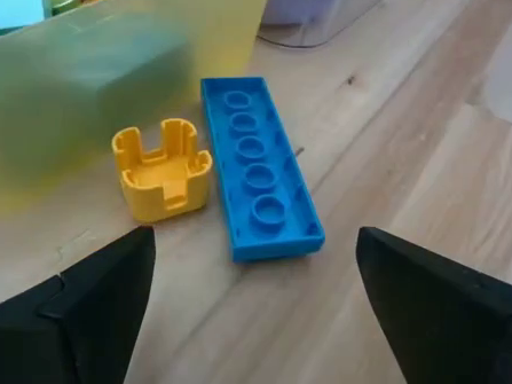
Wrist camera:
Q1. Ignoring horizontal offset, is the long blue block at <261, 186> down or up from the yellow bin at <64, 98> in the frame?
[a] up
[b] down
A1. [b] down

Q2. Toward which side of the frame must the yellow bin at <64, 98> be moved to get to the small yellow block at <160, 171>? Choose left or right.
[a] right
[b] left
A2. [a] right

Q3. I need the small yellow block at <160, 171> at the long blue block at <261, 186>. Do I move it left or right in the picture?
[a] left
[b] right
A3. [b] right

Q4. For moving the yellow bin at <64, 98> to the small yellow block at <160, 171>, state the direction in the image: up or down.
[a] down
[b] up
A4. [a] down

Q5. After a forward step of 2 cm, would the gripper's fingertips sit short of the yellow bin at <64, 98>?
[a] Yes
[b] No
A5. [a] Yes

